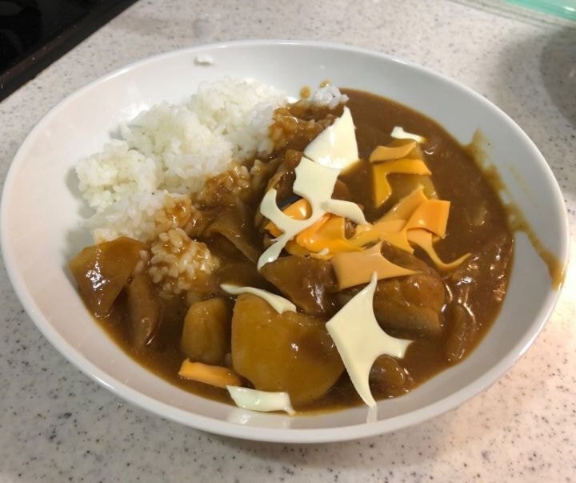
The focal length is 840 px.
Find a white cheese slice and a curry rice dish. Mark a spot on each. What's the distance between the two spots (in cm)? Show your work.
White cheese slice: at (316, 184), depth: about 35.4 cm
Curry rice dish: at (300, 255), depth: about 32.4 cm
Offset in the image plane: about 3.0 cm
Depth offset = 35.4 - 32.4 = 3.0 cm
Distance = sqrt(offset in the image plane^2 + depth offset^2) = sqrt(3.0^2 + 3.0^2) = 4.2 cm
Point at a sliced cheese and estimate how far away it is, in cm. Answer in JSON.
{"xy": [362, 340], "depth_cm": 29.7}
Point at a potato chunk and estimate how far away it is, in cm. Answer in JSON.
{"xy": [283, 350], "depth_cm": 29.5}
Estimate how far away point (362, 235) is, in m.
0.338
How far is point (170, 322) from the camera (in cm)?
32.2
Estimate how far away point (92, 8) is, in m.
0.471
